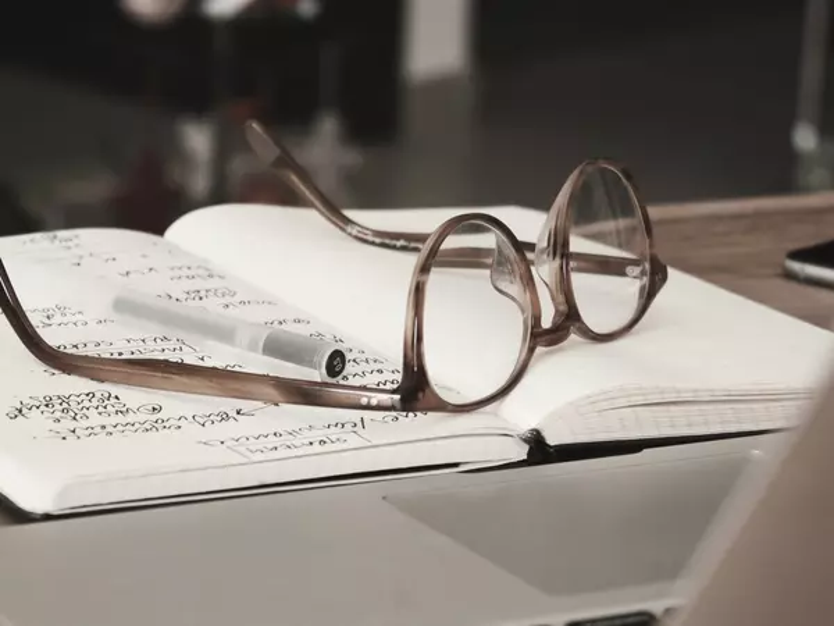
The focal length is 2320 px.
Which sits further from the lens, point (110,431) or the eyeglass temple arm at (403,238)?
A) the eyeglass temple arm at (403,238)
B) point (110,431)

A) the eyeglass temple arm at (403,238)

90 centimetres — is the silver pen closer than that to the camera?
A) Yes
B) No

A) Yes

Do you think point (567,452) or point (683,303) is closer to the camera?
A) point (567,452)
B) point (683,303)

A) point (567,452)

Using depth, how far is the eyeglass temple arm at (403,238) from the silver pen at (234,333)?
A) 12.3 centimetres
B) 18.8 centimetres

A) 12.3 centimetres

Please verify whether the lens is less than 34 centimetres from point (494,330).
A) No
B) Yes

A) No

